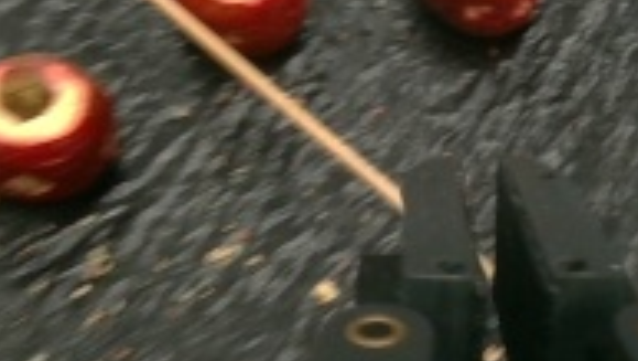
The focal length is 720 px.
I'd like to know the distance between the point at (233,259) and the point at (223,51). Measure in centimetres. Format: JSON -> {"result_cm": 4.8}
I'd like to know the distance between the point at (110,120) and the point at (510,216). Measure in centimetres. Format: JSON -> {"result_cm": 8.8}
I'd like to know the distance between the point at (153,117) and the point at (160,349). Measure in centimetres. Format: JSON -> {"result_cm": 5.2}
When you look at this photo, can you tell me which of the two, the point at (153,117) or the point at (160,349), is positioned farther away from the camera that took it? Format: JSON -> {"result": "point at (153,117)"}
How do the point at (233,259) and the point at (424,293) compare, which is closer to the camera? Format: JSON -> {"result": "point at (424,293)"}
